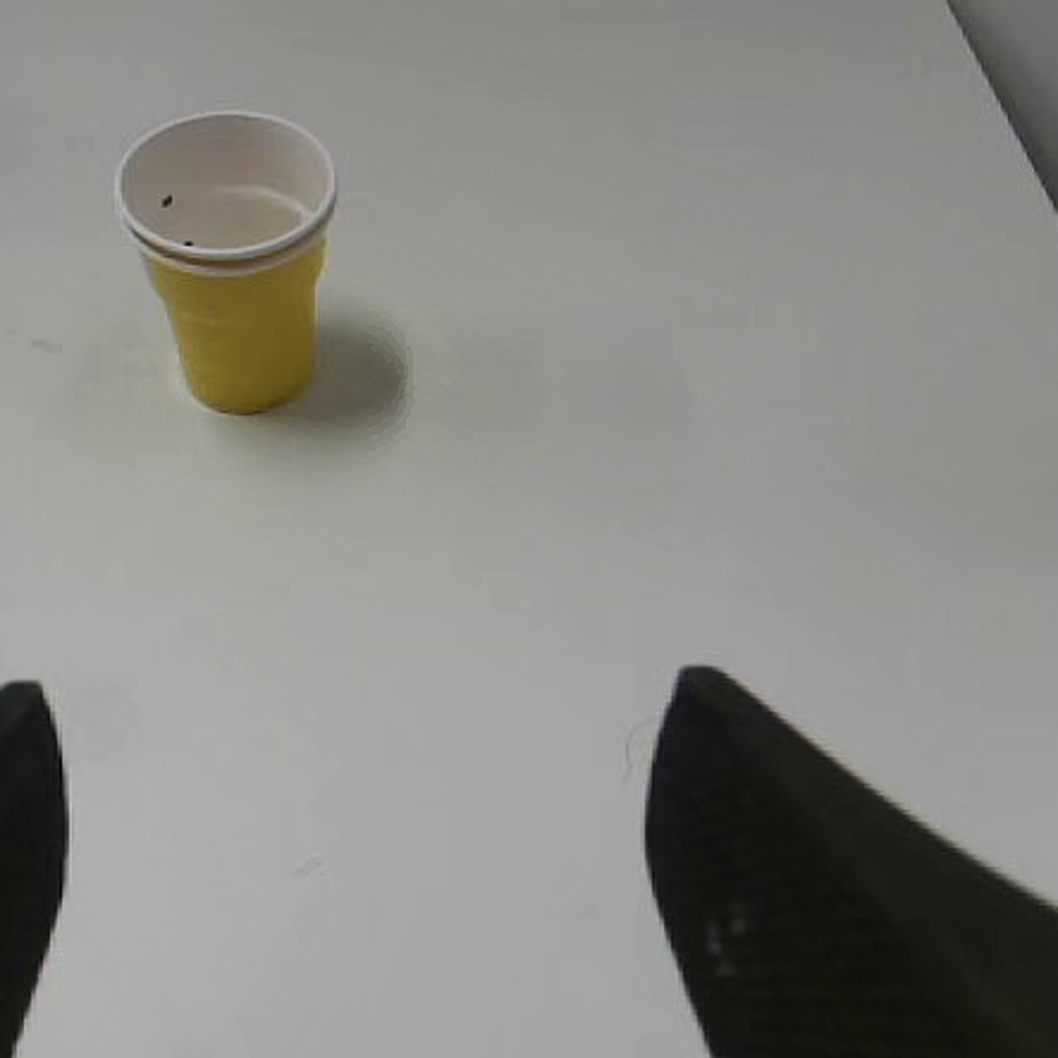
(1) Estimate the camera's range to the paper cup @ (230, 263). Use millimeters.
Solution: Approximately 354 millimeters
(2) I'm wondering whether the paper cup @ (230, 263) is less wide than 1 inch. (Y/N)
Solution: N
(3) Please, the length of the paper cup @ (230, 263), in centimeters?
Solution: Approximately 9.7 centimeters
